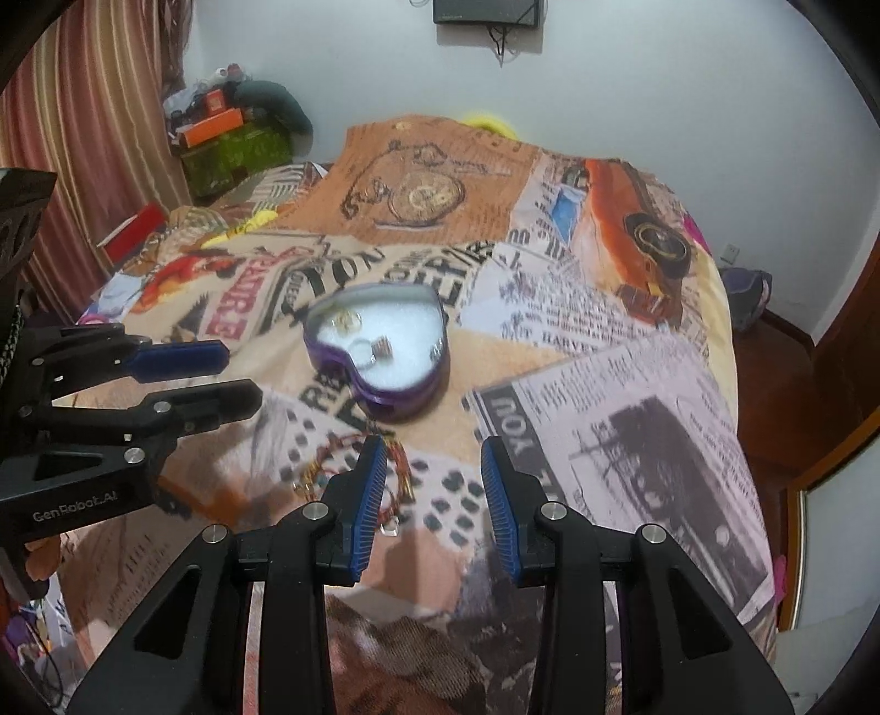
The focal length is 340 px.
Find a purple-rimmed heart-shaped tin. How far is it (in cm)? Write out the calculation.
Location: (380, 336)
Endpoints: (310, 360), (448, 344)
Size in the image = √((448 - 310)² + (360 - 344)²) = 139 px
Physical size ≈ 9.5 cm
Depth = focal length · physical size / size in the image = 340 · 9.5 / 139 = 23.2 cm
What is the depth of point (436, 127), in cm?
60.0
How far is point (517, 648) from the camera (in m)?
0.110
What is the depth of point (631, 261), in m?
0.475
